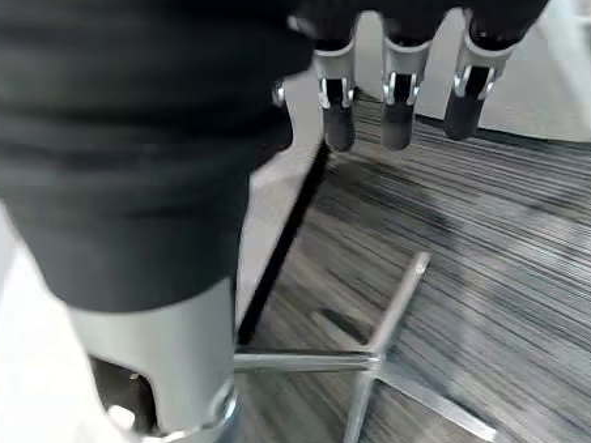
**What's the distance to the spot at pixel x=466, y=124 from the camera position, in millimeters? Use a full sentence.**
The estimated depth of the spot at pixel x=466, y=124 from the camera is 164 millimeters.

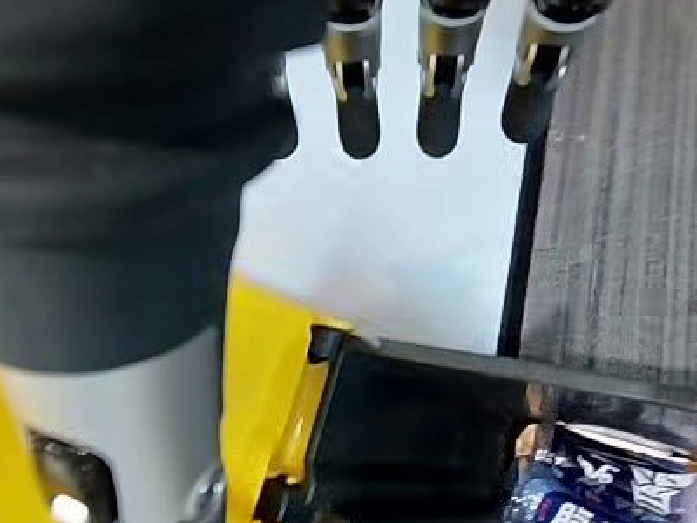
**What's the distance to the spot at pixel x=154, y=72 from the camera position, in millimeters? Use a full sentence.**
The estimated depth of the spot at pixel x=154, y=72 from the camera is 48 millimeters.

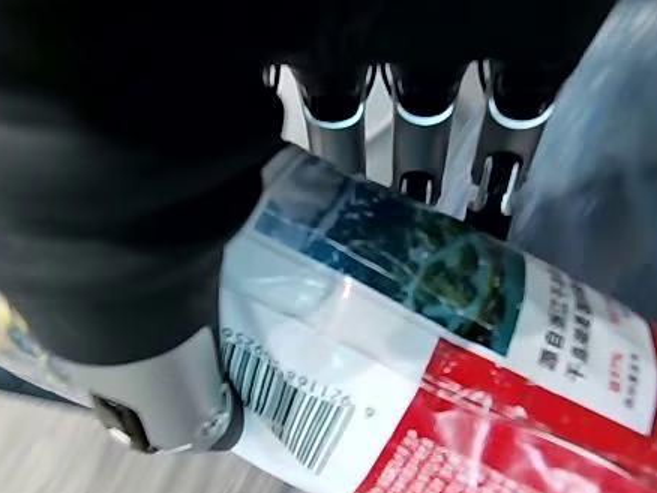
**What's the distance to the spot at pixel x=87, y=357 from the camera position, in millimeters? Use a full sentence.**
The estimated depth of the spot at pixel x=87, y=357 from the camera is 65 millimeters.

